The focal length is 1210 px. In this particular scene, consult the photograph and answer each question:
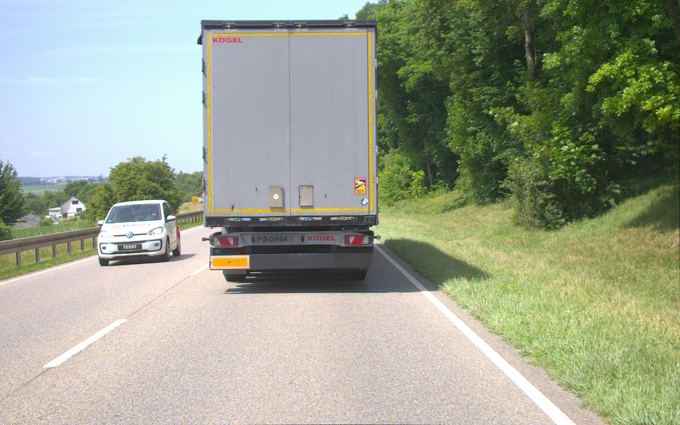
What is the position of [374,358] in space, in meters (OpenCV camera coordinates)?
(0.33, 1.35, 10.95)

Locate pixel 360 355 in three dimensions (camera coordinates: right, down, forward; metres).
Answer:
(0.21, 1.35, 11.19)

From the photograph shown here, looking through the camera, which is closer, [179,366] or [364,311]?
[179,366]

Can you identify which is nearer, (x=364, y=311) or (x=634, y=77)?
(x=364, y=311)

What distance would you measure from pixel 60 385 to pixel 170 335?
338 centimetres

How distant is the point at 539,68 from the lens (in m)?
46.0

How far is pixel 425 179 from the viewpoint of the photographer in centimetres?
7636

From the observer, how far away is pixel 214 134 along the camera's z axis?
56.0 feet

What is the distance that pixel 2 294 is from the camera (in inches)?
813

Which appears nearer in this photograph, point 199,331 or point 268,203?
point 199,331

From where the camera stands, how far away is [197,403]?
8.79 m

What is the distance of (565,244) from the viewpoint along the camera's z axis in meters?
29.5

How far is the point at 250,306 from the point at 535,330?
499 centimetres

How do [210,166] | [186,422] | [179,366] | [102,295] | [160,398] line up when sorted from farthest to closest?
1. [102,295]
2. [210,166]
3. [179,366]
4. [160,398]
5. [186,422]

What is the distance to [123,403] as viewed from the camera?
28.6ft

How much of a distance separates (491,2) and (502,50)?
12.2 feet

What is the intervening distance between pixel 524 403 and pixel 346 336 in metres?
4.14

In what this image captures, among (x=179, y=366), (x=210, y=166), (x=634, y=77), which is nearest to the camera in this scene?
(x=179, y=366)

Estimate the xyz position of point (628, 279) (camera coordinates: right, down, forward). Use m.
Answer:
(4.81, 1.18, 20.07)

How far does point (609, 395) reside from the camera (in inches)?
335

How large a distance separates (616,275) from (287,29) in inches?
297

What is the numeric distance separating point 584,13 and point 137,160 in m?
47.3

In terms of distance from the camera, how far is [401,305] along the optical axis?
640 inches
